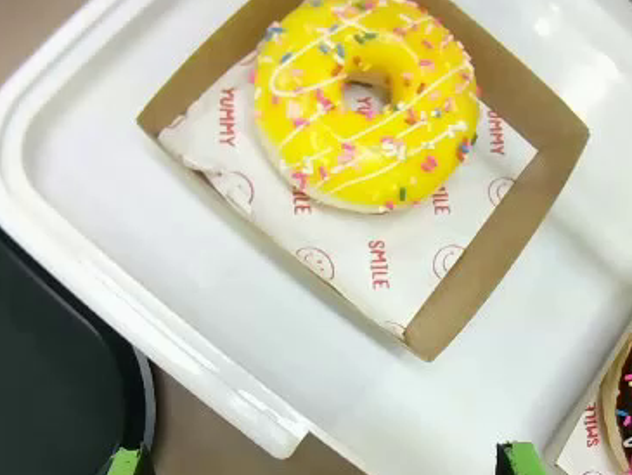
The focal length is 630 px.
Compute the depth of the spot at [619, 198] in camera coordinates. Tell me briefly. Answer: Somewhere near 11.3 inches.
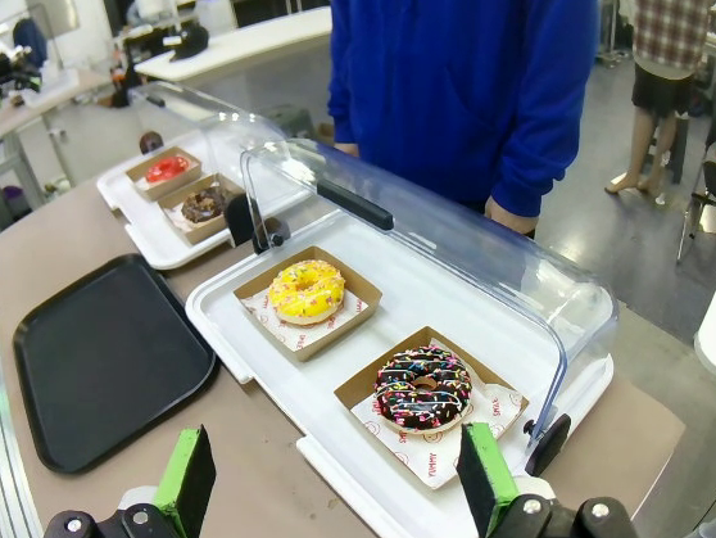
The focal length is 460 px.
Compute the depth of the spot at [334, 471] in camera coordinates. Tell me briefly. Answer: Somewhere near 15.2 inches.
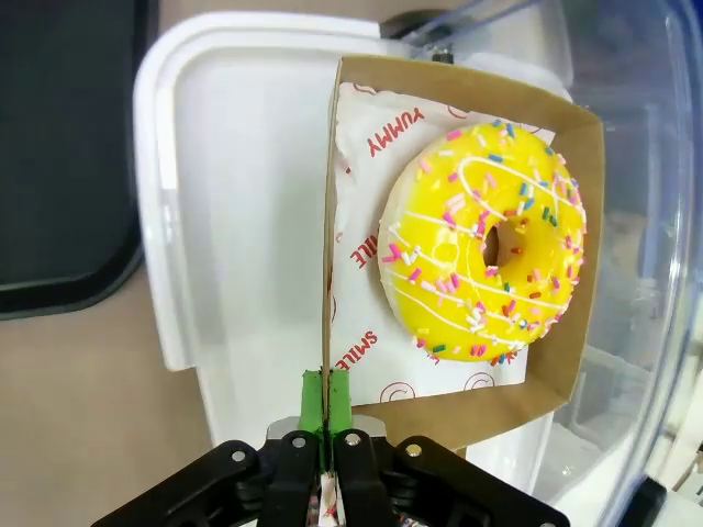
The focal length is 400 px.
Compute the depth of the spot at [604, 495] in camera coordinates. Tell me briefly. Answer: Somewhere near 20.2 inches.
